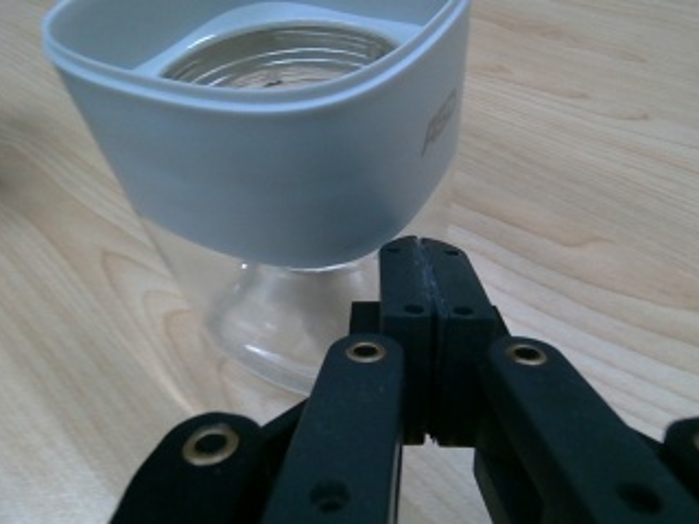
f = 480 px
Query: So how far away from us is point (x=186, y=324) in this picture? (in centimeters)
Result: 17.1 centimeters
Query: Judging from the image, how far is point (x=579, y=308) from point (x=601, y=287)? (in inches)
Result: 0.6 inches
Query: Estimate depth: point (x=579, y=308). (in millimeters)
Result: 163 millimeters
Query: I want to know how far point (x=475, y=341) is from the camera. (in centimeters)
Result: 7.7 centimeters
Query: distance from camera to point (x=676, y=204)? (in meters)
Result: 0.191 meters
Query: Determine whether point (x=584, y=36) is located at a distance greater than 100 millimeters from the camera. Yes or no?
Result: Yes
